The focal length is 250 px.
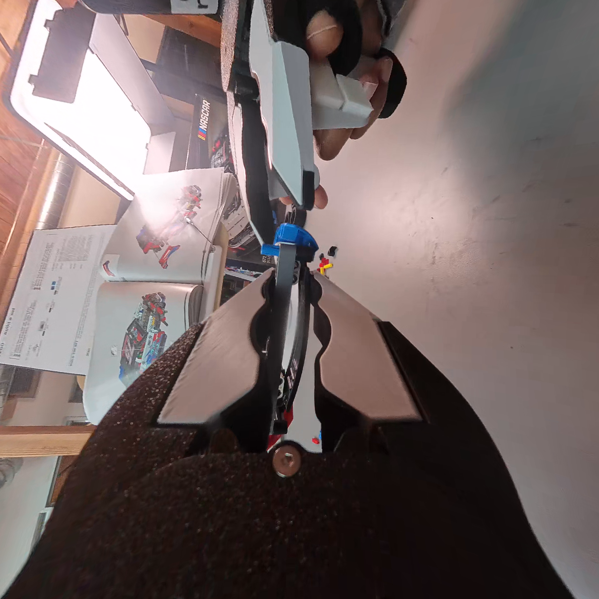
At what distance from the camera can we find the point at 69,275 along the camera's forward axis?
491 millimetres

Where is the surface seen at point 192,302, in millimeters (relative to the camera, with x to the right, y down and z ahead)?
(-168, 5, 396)

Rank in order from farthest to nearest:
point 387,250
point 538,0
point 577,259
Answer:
point 387,250 → point 538,0 → point 577,259

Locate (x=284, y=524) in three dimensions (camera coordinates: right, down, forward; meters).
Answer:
(-0.003, 0.039, 0.043)

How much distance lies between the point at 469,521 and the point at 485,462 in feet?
0.054

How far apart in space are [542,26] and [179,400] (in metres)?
0.244

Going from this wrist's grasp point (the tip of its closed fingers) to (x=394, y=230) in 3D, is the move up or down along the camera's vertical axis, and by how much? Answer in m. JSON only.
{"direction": "up", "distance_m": 0.048}

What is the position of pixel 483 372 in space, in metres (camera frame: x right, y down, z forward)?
(0.101, 0.040, 0.138)

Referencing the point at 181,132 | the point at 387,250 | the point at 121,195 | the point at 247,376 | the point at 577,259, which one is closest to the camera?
the point at 247,376

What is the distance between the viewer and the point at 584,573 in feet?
0.305

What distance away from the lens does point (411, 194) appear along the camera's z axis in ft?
0.700

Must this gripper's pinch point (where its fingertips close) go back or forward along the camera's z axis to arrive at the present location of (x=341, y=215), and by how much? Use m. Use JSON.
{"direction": "forward", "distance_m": 0.188}

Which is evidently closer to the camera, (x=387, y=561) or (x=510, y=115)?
(x=387, y=561)

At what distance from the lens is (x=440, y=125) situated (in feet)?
0.631

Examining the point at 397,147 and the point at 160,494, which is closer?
the point at 160,494

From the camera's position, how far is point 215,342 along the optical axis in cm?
8.6

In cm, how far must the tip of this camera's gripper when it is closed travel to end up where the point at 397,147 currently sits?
18.5

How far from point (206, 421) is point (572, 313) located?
148mm

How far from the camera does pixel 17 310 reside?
50.8cm

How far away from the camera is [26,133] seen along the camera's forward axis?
2.983m

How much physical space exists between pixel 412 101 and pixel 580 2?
0.121m

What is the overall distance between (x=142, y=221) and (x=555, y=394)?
1.898 feet

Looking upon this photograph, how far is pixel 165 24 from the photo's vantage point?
119.97 inches

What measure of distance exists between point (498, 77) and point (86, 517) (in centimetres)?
26.0

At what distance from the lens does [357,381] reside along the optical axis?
7.3 cm

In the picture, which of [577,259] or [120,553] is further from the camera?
[577,259]

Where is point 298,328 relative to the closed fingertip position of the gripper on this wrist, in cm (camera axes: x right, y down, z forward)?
(0.0, 2.9, -2.2)
